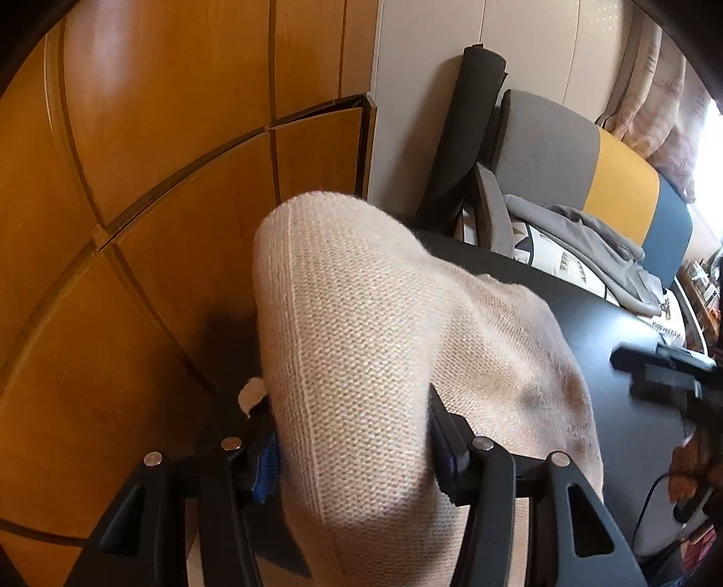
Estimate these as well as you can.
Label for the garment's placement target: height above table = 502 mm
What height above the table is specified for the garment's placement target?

502 mm

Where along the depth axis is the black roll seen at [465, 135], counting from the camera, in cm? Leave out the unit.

82.1

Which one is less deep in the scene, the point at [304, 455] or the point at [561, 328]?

point at [304, 455]

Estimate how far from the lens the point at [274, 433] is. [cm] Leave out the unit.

8.8

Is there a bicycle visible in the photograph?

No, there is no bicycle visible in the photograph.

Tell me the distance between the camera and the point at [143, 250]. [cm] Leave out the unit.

27.2

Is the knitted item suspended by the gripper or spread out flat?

The knitted item is suspended by the gripper.

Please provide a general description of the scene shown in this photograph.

Black gripper fingers are holding a beige knitted item above a dark surface in an indoor room. Curved brown wooden panels stand on the left, while a seat with a grey, yellow and blue backrest is visible in the background. Part of another dark device and a person's hand appear at the right edge.

